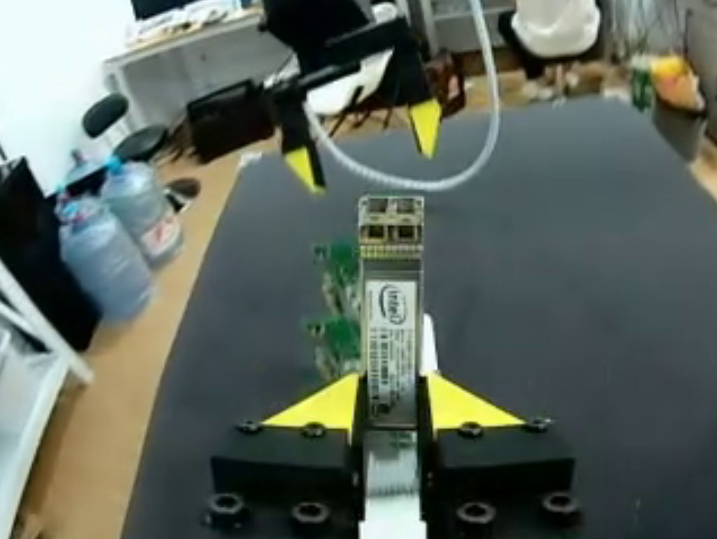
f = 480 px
The distance from the camera to the spot at pixel (537, 301) is 0.5m.
The spot at pixel (605, 43) appears at a camera distance of 2.3m.
From the lens, the spot at pixel (544, 109) is about 0.7m away.
Going straight from the spot at pixel (544, 109) to the spot at pixel (140, 50) covers 2.4m.
The spot at pixel (537, 301) and the spot at pixel (605, 43) sit about 2.6m from each other.
Going straight from the spot at pixel (246, 73) to the spot at pixel (140, 380) covers 2.2m.
In this image, the depth of the spot at pixel (246, 73) is roughly 2.9m.
Of the pair the spot at pixel (89, 440) and the spot at pixel (140, 50), the one farther out is the spot at pixel (140, 50).
